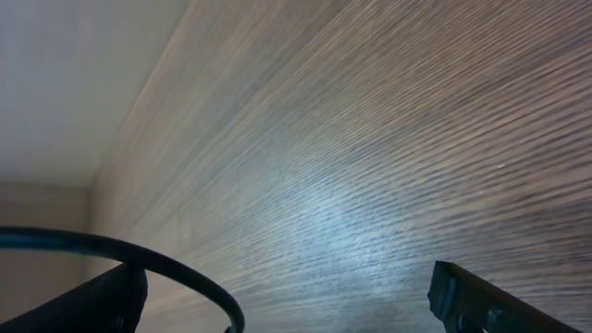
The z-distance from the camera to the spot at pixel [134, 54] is 47.9 cm.
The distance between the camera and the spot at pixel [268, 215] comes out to 22.6 cm.
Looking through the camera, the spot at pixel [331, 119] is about 19.1 cm away.
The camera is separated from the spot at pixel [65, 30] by 42.0 cm.
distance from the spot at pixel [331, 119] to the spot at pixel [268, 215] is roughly 8.7 cm
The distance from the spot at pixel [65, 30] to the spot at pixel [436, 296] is 54.4 cm.
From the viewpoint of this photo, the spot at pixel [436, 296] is 9.6 cm away.
